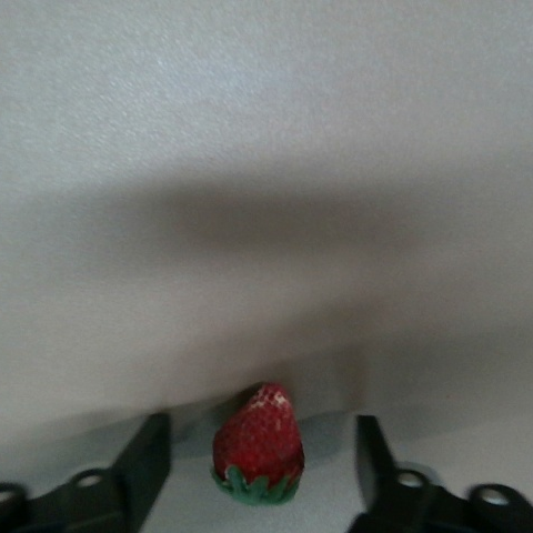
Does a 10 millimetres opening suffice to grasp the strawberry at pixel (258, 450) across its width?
No.
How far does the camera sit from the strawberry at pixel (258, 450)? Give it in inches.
5.1 inches.
